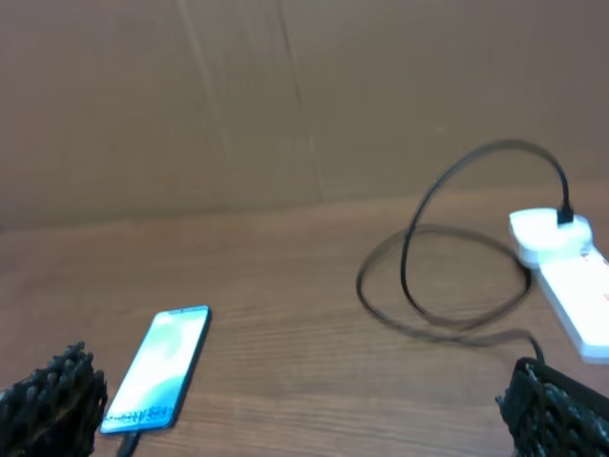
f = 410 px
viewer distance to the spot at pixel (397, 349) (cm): 39.5
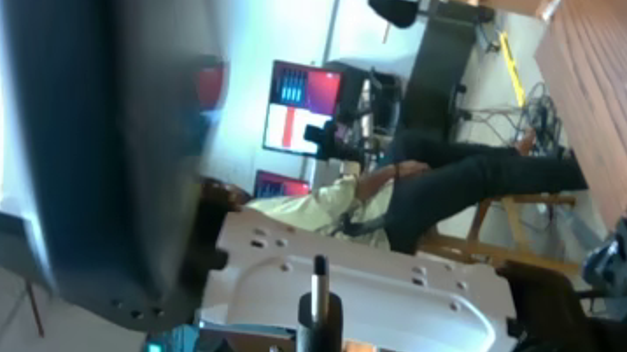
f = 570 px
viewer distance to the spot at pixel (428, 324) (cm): 35.3
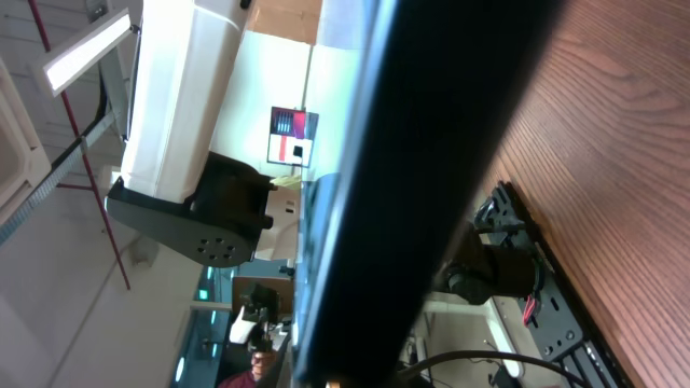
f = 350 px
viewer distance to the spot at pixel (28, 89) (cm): 324.9
